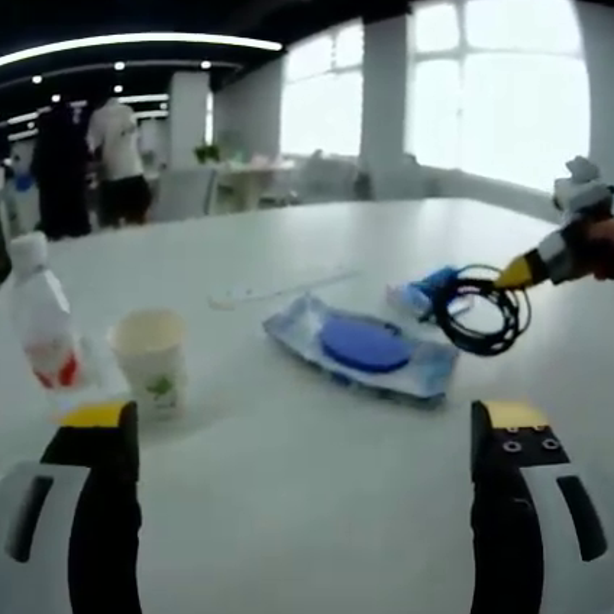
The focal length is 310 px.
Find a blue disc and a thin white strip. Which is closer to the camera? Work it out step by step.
Blue disc: at (358, 343), depth ≈ 33.5 cm
Thin white strip: at (142, 36), depth ≈ 251.8 cm
Depths: 33.5 < 251.8
Closer: blue disc
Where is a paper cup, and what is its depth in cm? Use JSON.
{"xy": [146, 341], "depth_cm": 25.0}
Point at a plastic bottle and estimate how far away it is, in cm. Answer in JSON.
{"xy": [49, 339], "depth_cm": 15.7}
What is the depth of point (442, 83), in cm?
214.8
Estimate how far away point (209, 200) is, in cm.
167.1
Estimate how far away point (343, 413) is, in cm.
25.5
